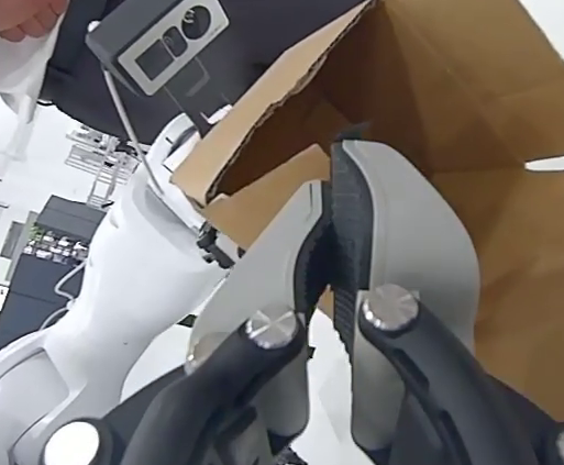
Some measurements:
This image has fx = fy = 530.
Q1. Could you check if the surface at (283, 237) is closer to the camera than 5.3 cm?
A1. No.

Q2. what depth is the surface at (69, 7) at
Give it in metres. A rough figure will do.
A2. 0.56 m.

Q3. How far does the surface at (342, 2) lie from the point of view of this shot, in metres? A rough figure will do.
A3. 0.63 m.

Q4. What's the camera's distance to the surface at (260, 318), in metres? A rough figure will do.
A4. 0.09 m.

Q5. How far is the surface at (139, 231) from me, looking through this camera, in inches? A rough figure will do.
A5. 16 in.

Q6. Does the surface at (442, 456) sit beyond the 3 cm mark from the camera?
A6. Yes.

